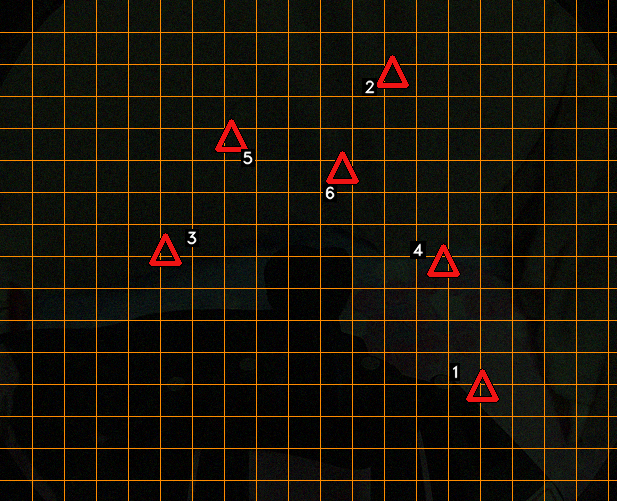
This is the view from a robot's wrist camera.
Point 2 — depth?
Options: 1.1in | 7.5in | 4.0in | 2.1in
4.0in
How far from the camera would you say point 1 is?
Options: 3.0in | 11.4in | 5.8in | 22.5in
5.8in
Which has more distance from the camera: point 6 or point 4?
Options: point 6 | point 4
point 4
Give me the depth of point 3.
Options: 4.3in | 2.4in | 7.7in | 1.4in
7.7in
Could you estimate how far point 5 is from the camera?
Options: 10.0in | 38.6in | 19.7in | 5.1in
5.1in
